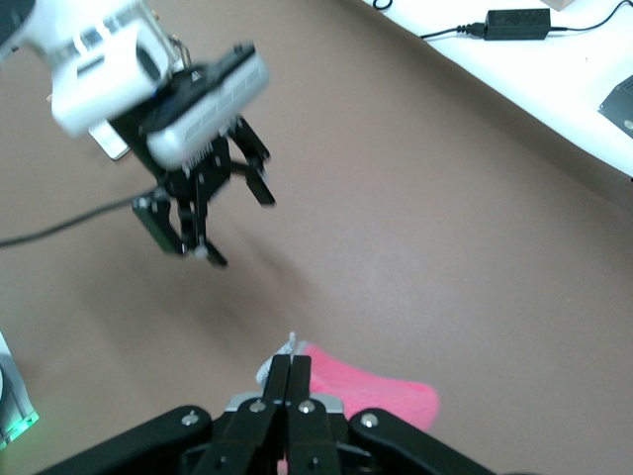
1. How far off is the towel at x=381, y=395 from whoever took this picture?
22.4 cm.
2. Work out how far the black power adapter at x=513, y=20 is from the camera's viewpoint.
69.4 cm.
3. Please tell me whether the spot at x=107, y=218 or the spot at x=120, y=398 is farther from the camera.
The spot at x=107, y=218.
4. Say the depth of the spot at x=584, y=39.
68.5 cm.
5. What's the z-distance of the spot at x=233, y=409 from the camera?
12.1 cm.
